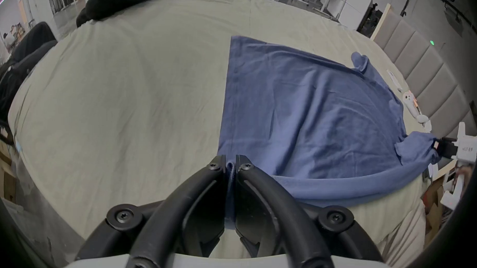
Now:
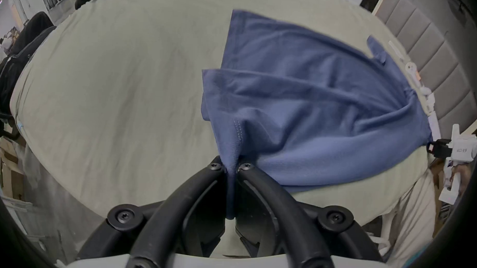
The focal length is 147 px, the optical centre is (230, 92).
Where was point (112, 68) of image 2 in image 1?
[105, 116]
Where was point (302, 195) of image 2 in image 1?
hidden
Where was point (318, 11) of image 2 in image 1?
[316, 47]
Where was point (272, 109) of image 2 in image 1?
hidden
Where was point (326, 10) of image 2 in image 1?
[324, 44]
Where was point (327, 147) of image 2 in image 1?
hidden
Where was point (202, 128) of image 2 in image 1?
hidden
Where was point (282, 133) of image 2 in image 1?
hidden
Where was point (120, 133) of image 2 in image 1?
[115, 187]
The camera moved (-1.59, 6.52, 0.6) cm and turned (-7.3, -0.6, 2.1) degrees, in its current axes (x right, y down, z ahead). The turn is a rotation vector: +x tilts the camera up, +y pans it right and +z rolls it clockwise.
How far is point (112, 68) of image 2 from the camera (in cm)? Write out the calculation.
Same point in image 1: (105, 116)
Lens distortion: too large to triangulate
Depth ≈ 19.2 cm
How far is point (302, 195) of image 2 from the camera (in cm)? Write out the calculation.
Same point in image 1: hidden, so can't triangulate
Depth ≈ 12.1 cm
